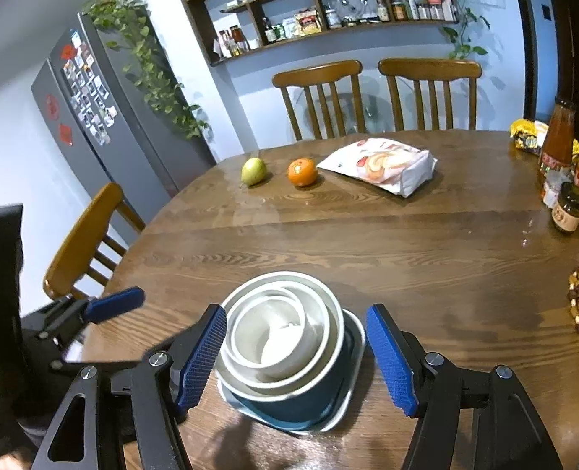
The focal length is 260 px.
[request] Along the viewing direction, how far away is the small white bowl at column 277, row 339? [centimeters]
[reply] around 26.3 cm
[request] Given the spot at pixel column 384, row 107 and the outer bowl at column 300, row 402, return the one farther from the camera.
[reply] the spot at pixel column 384, row 107
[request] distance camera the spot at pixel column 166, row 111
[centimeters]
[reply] around 114.7 cm
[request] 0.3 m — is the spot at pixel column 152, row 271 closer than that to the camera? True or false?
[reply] false
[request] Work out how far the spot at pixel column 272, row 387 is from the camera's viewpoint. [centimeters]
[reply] around 19.1 cm
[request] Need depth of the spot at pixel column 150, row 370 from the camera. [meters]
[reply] around 0.072 m
